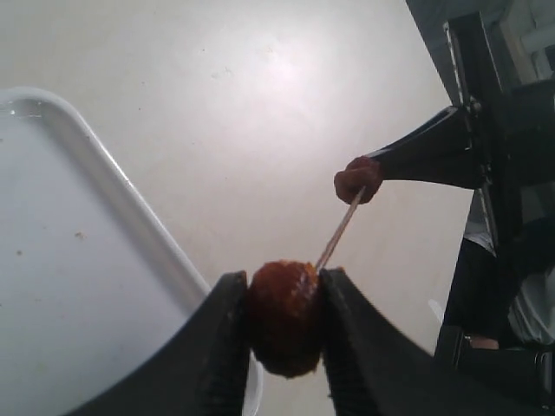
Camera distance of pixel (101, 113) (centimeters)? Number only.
27.4
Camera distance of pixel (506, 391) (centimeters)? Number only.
48.0
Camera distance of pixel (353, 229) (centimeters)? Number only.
46.2
